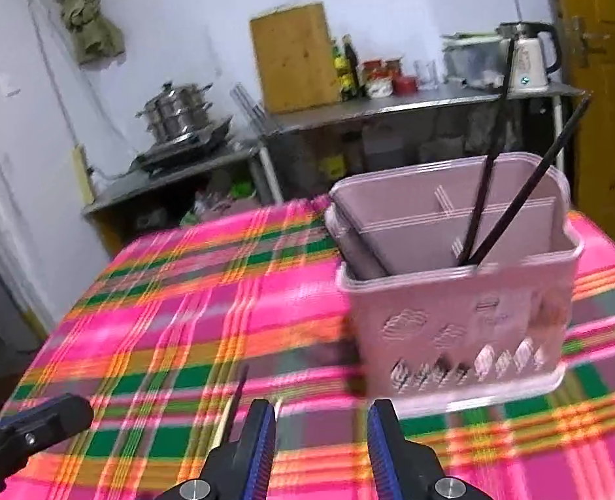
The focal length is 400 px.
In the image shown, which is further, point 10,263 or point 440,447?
point 10,263

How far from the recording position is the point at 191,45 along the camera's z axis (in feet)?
5.070

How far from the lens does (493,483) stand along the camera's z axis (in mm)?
191

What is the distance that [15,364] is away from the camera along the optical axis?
1.794 metres

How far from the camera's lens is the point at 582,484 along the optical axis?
6.56 inches

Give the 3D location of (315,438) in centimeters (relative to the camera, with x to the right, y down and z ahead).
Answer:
(0.5, 13.1, 26.0)

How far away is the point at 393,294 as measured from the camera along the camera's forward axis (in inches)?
8.49

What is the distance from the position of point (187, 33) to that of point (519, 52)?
4.263ft

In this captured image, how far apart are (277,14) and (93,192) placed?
1.013m

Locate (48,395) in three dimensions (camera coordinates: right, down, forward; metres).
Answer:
(-0.314, 0.160, 0.386)

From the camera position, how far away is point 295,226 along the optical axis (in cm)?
59.6

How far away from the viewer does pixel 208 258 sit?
1.920 ft

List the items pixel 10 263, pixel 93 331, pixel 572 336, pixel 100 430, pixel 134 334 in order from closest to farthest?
pixel 572 336
pixel 100 430
pixel 134 334
pixel 93 331
pixel 10 263

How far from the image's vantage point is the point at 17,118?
109.5cm

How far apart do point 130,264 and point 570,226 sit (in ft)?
2.158

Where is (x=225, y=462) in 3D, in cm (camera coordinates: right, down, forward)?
(-2.1, 5.1, 8.7)

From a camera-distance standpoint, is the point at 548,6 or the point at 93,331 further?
the point at 548,6

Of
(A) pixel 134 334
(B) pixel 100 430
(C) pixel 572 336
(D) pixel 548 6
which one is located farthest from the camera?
(D) pixel 548 6

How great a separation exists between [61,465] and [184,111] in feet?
4.346

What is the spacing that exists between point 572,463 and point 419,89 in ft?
4.854

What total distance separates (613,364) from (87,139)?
1.753m

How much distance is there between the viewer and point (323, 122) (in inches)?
48.38

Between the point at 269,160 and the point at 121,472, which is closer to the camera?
the point at 121,472
